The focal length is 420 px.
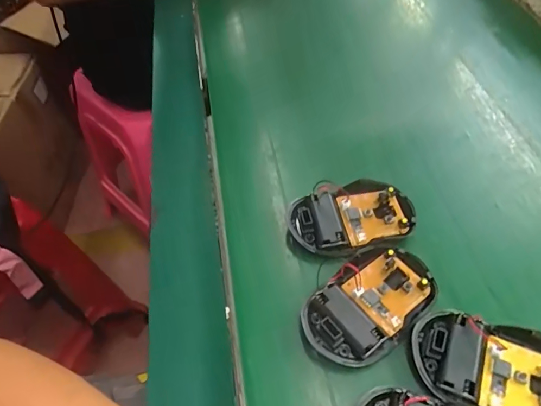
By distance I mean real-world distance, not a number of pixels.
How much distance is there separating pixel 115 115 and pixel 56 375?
73.7 centimetres

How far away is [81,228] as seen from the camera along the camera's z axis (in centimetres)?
137.9

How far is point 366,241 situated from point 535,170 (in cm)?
17.5

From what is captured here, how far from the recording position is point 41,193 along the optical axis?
1370mm

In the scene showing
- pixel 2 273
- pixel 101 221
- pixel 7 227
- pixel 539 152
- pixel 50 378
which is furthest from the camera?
pixel 101 221

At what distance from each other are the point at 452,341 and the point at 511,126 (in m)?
0.241

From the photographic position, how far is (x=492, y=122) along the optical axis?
1.328 feet

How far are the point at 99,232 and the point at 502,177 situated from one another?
4.203ft

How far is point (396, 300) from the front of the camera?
28.3 cm

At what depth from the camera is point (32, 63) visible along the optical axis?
4.118 feet

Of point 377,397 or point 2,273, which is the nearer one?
point 377,397

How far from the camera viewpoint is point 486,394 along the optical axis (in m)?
0.244

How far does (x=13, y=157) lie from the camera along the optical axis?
4.252ft

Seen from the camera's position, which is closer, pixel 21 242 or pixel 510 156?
pixel 510 156

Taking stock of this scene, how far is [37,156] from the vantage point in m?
1.300

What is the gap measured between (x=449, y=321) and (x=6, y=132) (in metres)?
1.360

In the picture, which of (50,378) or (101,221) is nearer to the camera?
(50,378)

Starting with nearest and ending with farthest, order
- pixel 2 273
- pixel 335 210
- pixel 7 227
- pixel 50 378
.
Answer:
1. pixel 50 378
2. pixel 335 210
3. pixel 2 273
4. pixel 7 227

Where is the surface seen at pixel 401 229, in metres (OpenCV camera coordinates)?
(0.100, 0.020, 0.320)

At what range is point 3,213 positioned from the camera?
2.298 ft

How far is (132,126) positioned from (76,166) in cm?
51.6

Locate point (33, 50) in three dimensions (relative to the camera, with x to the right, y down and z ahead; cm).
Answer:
(-70.0, -45.1, 124.9)

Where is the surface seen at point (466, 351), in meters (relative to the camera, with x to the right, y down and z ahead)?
(0.118, 0.089, 0.254)
